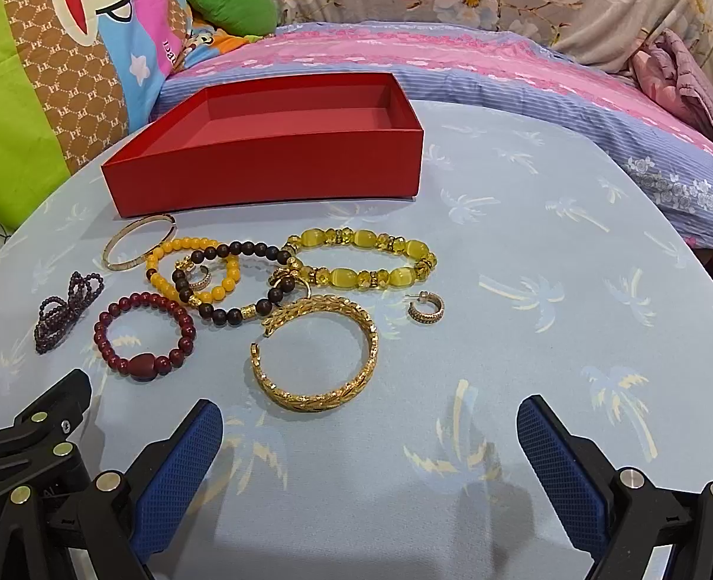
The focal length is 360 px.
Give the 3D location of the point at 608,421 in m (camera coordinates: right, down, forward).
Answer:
(0.113, 0.058, 0.129)

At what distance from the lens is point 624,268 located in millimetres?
201

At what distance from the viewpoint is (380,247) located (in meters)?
0.214

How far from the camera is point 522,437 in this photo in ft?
0.356

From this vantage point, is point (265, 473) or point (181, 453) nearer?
point (181, 453)

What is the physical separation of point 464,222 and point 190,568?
9.47 inches

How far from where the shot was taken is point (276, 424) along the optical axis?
138 millimetres

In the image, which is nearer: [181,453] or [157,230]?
[181,453]

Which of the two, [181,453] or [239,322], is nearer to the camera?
[181,453]

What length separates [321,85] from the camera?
39.8cm

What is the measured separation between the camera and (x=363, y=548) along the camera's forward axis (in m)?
0.103

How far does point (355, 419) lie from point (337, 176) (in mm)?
162

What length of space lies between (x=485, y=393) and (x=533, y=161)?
0.867 ft

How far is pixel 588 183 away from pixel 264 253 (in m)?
0.296

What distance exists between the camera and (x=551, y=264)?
203 mm

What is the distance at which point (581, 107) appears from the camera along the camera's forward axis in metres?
0.439

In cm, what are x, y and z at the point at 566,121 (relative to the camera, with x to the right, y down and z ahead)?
(31.5, -26.1, 44.9)
